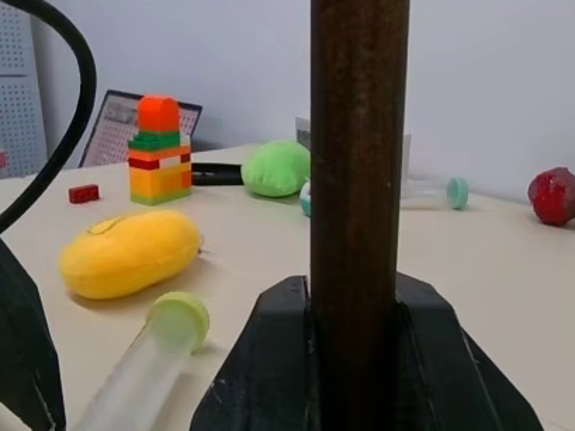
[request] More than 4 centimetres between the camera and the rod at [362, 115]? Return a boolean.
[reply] true
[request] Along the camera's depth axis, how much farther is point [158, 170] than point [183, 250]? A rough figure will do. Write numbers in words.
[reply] twenty-three centimetres
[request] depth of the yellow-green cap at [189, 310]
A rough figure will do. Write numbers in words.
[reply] thirty-two centimetres
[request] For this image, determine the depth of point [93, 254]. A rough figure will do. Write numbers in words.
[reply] thirty-nine centimetres
